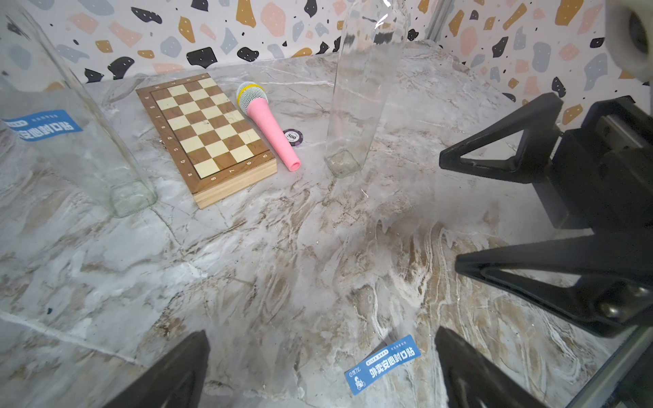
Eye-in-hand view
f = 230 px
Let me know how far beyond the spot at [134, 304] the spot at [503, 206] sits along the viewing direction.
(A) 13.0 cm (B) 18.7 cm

(A)

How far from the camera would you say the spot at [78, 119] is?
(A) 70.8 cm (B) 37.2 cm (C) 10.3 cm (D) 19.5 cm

(D)

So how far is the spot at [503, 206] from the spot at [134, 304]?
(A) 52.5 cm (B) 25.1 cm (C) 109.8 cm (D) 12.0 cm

(A)

